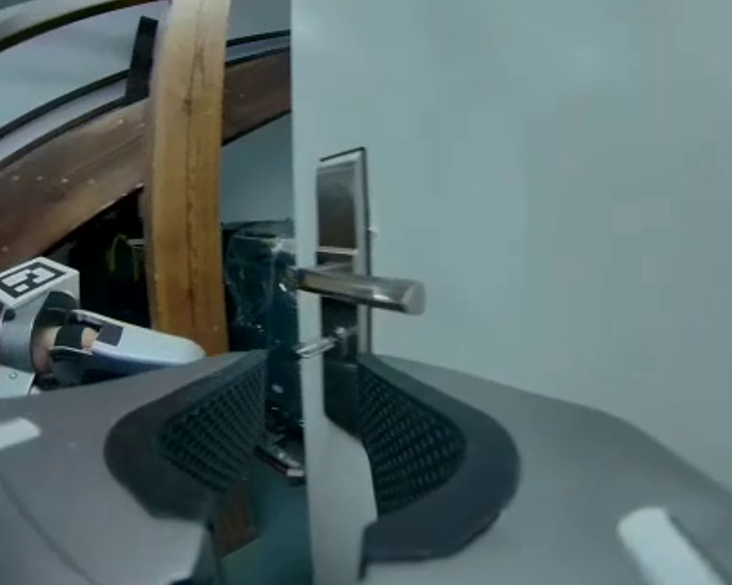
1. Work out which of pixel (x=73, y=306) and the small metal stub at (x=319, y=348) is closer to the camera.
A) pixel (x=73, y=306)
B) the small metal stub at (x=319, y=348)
A)
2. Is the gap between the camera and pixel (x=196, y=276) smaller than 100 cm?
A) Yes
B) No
A)
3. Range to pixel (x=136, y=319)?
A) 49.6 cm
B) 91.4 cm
B)
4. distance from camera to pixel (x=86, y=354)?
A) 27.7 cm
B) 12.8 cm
B)
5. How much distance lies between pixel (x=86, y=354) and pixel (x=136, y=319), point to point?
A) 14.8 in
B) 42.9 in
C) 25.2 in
B)
